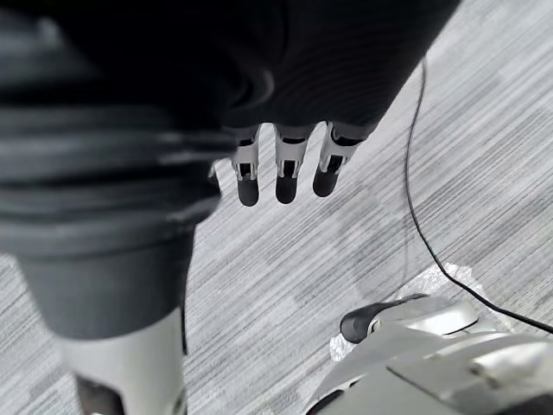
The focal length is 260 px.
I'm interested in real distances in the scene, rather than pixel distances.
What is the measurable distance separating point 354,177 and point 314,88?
0.528 meters

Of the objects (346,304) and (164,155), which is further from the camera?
(346,304)

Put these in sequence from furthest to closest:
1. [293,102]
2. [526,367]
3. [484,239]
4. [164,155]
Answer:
[484,239] > [526,367] > [293,102] > [164,155]

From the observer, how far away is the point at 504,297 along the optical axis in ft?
1.568

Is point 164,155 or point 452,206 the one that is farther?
point 452,206

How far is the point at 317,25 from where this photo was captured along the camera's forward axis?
0.049m

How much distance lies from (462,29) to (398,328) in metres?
0.655

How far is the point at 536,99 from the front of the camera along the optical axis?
503 millimetres

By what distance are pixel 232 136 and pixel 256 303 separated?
555 millimetres

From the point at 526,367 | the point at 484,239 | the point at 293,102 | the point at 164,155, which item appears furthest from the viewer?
the point at 484,239

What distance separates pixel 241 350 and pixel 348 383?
1.477 feet

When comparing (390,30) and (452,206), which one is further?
(452,206)

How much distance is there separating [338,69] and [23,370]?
1.070 meters

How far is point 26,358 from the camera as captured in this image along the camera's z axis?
720 millimetres

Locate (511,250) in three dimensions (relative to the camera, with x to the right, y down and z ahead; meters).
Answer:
(0.458, 0.060, 0.485)

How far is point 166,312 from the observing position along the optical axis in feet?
0.203

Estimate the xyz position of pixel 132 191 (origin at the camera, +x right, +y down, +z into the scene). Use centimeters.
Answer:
(-2.5, -0.5, 4.9)

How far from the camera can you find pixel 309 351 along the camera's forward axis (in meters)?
0.538

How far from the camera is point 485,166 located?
1.677 feet

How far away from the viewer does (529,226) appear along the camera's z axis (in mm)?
483

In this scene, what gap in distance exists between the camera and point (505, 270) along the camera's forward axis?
483 millimetres

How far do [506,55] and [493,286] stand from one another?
1.549 feet

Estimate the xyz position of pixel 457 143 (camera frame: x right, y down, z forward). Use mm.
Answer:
(384, -153, 527)
